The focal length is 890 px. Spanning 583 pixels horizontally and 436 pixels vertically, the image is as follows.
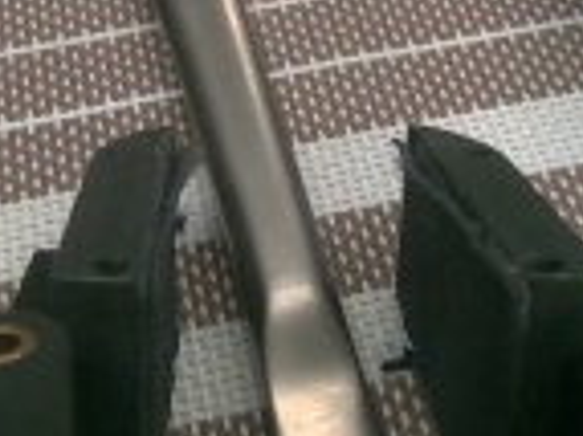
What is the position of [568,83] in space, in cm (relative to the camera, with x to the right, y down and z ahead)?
(3.9, -1.9, 12.9)

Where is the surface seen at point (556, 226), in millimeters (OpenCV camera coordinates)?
(22, 1, 77)

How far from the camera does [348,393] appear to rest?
104 millimetres

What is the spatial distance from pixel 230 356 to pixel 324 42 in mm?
49

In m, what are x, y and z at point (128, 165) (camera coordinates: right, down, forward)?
(-0.017, -0.005, 0.090)

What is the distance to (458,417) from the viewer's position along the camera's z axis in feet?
0.276

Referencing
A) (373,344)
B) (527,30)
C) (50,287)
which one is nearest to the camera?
(50,287)

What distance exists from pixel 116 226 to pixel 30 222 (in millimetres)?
39

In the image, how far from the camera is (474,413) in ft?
0.261

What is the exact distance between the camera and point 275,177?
0.114m

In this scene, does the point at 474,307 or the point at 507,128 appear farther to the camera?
the point at 507,128

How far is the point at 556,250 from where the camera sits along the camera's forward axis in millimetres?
74

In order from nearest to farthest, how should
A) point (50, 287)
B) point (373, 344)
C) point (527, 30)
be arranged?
point (50, 287) < point (373, 344) < point (527, 30)

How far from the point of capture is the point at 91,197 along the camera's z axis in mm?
84

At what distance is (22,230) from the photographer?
0.373 feet

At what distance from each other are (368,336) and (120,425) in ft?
0.141

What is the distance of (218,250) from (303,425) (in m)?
0.025

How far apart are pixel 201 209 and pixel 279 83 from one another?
23mm

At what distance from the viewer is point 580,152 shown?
12.4 centimetres

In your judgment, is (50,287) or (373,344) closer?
(50,287)

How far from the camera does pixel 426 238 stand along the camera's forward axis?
0.088 metres
